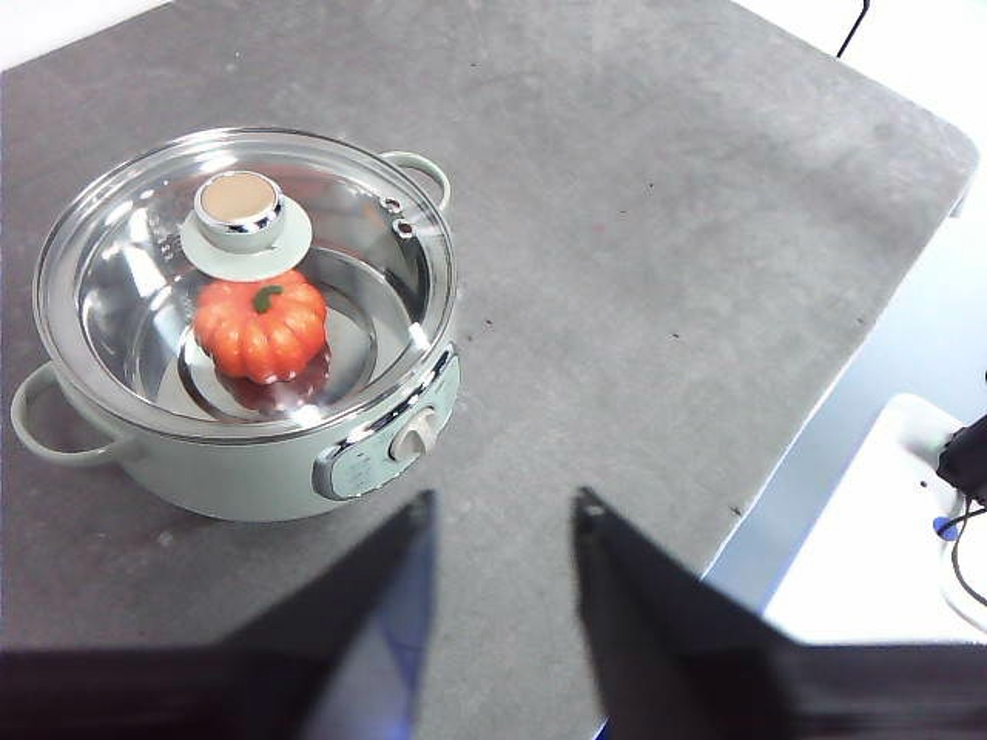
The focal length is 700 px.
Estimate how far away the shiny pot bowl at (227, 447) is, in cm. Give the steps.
Physical size ≈ 24.8 cm
Edge pixels: (34, 285), (456, 359)
Size in the image = √((456 - 34)² + (359 - 285)²) = 428 px
Depth = focal length × physical size / size in the image = 700 × 24.8 / 428 = 40.6 cm
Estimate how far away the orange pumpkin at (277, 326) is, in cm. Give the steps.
Physical size ≈ 7.9 cm
Edge pixels: (196, 338), (324, 320)
Size in the image = √((324 - 196)² + (338 - 320)²) = 129 px
Depth = focal length × physical size / size in the image = 700 × 7.9 / 129 = 42.9 cm
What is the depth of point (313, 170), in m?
0.491
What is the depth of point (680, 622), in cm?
8.3
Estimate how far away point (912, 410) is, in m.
0.606
